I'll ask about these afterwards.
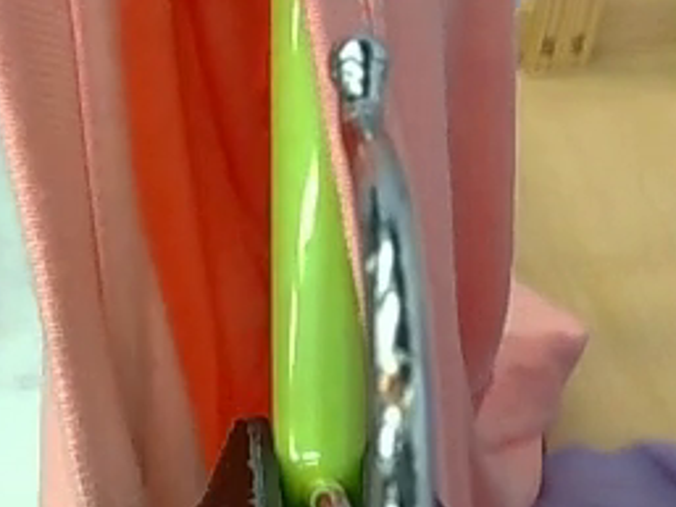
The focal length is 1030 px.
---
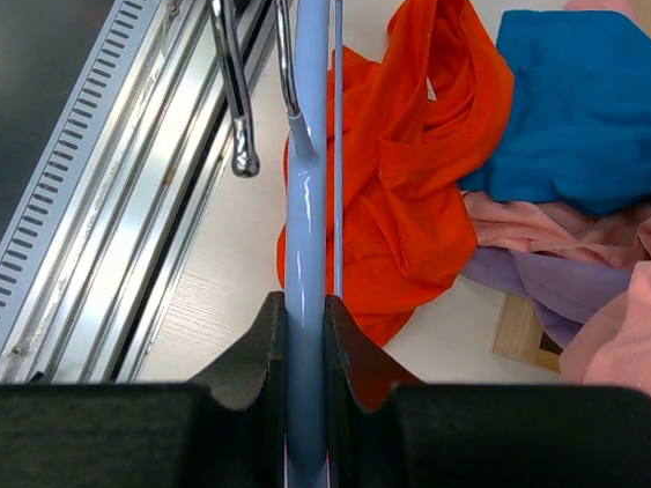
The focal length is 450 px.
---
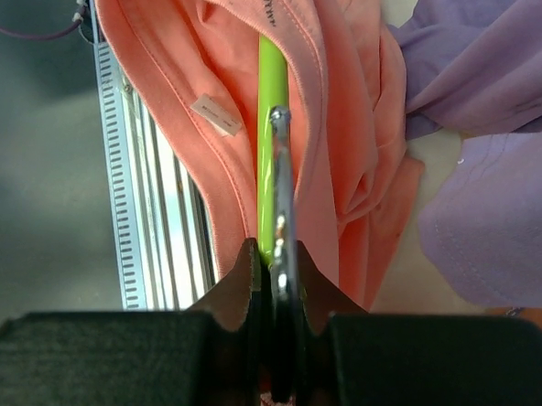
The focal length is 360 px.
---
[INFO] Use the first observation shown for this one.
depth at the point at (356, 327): 13.2 cm
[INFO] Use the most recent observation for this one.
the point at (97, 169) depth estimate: 53.4 cm
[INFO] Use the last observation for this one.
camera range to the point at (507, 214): 9.8 cm
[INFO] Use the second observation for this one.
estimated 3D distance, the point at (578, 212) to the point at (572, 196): 2.7 cm
